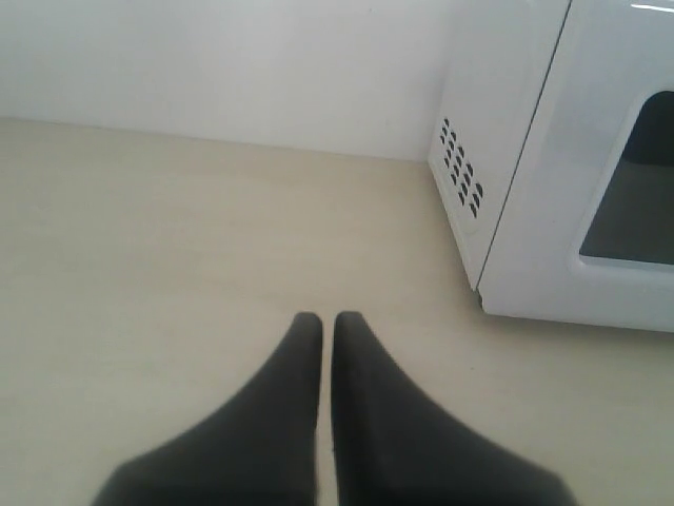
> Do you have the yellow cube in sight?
No
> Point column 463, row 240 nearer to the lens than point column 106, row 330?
No
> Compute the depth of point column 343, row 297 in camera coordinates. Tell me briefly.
In camera coordinates, point column 343, row 297 has a depth of 42.7 centimeters.
